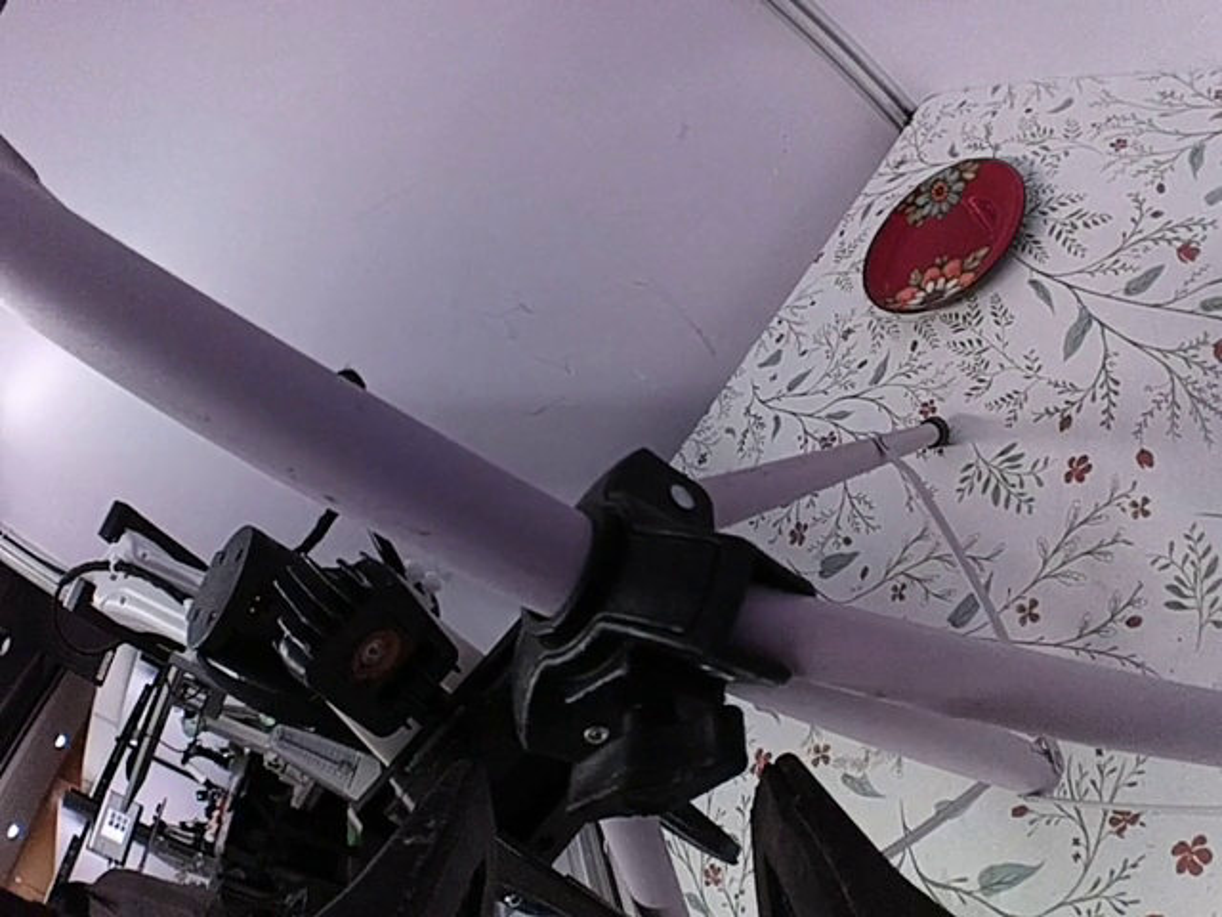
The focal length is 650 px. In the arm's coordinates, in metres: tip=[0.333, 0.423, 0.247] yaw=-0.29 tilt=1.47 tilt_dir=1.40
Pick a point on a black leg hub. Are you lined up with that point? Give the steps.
Black leg hub: pixel (640, 640)
Going straight down, the gripper lands at: (1079, 879)
Gap right in the picture ≈ 0.018 m, after correcting for the viewing angle (in raw pixels, the point is left of the landing spot)
Gap up in the picture ≈ 0.014 m
Picture right, in the arm's axes = (cos(yaw), sin(yaw)) = (cos(-0.29), sin(-0.29)) = (0.958, -0.286)
Picture up, in the arm's axes = (-sin(yaw), cos(yaw)) = (0.286, 0.958)
Move = gap right * picture right + gap up * picture up = 0.018 * (0.958, -0.286) + 0.014 * (0.286, 0.958) = (0.021, 0.008) m
Goal = tip + move = (0.333, 0.423) + (0.021, 0.008) = (0.354, 0.431) m
Length of the move = sqrt(0.021^2 + 0.008^2) = 0.022 m
Lined up (within 0.02 m)? 0.022 >= 0.02, so no
